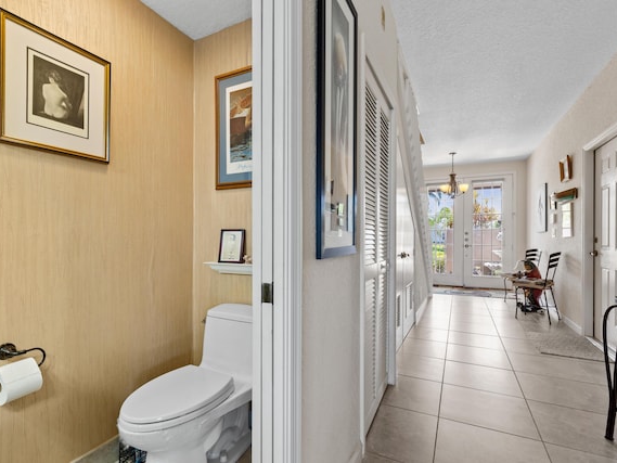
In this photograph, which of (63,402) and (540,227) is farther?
(540,227)

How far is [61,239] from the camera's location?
1612 mm

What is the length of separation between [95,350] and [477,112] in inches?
179

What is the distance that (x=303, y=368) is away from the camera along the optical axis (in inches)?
40.9

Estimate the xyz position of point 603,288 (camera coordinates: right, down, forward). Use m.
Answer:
(2.86, 0.56, 3.29)

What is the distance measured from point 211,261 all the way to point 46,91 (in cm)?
129

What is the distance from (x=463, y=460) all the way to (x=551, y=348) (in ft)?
7.27

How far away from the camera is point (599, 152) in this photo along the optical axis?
342cm

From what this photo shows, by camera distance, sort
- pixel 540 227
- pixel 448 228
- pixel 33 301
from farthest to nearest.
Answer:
pixel 448 228 > pixel 540 227 > pixel 33 301

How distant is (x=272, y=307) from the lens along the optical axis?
971 millimetres

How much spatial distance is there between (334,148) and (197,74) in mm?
1675

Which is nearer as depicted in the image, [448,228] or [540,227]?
[540,227]

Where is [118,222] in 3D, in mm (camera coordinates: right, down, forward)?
(-1100, -50, 1871)

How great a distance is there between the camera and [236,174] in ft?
7.10

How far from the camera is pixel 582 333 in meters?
3.61

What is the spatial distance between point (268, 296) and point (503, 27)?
2794mm

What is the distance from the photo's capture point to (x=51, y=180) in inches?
62.2

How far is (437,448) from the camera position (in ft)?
5.65

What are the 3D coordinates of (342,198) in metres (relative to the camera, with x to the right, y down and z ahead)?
(0.13, -0.13, 1.30)

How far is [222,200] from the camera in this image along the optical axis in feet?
7.34

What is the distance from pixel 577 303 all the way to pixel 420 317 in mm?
1694

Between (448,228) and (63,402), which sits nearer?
(63,402)

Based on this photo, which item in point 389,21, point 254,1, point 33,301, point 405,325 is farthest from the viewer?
point 405,325
